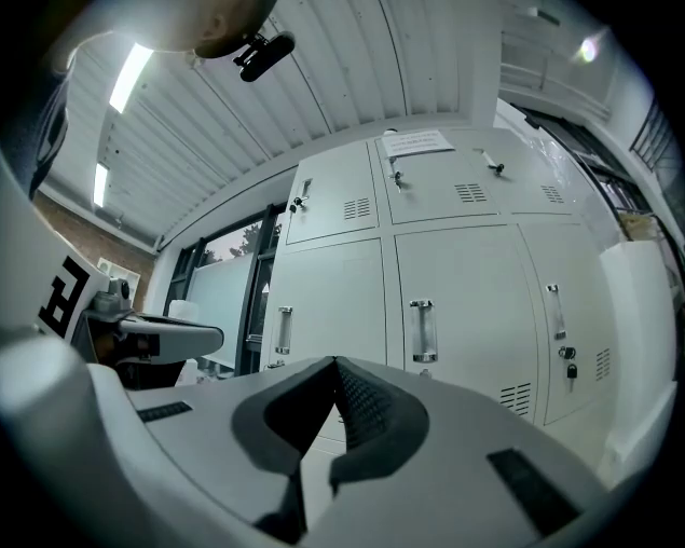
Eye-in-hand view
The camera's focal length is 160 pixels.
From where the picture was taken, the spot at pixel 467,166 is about 344mm away.
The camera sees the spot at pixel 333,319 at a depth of 318mm.
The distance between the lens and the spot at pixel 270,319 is 368mm.
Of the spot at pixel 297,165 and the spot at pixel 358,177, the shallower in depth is the spot at pixel 358,177.
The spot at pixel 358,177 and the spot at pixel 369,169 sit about 43mm from each other.
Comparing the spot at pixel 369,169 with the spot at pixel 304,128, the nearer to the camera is the spot at pixel 369,169.
